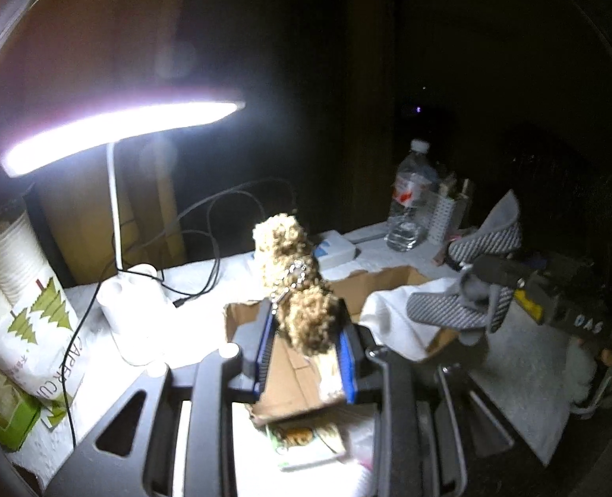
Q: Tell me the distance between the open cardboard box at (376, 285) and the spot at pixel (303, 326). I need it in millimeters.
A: 243 millimeters
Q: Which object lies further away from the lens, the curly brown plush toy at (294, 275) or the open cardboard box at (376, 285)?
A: the open cardboard box
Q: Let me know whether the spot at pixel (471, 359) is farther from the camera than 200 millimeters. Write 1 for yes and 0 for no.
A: 1
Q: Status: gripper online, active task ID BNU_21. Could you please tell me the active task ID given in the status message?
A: BNU_21
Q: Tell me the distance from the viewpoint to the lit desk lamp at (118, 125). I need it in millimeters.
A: 86 millimeters
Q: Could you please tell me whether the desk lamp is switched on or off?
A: The desk lamp is switched on.
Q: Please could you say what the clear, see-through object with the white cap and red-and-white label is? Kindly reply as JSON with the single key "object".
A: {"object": "plastic bottle"}
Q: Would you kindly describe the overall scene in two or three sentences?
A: A gripper holds a curly, light brown fuzzy object above an open cardboard box on a white-covered table. A bright desk lamp stands on the left, and a clear plastic bottle stands towards the back on the right. A second gripper with grey ribbed fingers reaches in from the right, and the background is dark.
